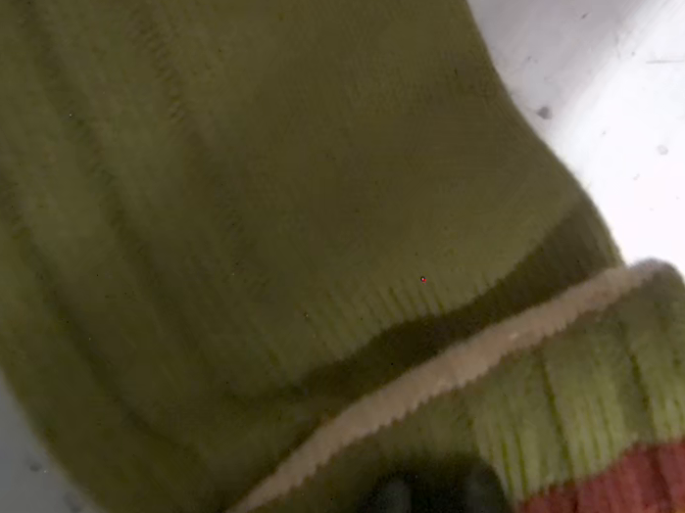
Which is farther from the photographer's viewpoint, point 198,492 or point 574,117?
point 574,117

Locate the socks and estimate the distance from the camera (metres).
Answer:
[157,38], 0.090 metres

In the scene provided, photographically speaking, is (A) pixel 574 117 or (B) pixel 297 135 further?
(A) pixel 574 117

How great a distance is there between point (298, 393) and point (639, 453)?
1.91 inches

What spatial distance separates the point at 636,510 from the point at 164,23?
90 millimetres

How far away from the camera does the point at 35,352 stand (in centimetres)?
9.4

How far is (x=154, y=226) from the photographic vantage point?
0.310 ft

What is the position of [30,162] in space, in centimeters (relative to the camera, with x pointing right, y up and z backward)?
(-3.9, 1.2, -8.8)

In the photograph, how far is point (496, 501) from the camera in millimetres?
90

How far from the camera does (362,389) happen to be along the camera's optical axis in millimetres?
103

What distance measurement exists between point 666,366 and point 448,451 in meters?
0.033

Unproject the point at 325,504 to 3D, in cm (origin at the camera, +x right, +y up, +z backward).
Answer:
(-0.1, -2.9, -9.4)

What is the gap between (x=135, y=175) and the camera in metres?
0.092

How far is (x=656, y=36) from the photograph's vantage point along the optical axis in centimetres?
12.5

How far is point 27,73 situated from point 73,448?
46mm

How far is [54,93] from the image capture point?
0.087 meters

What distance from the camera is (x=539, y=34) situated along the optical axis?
117mm
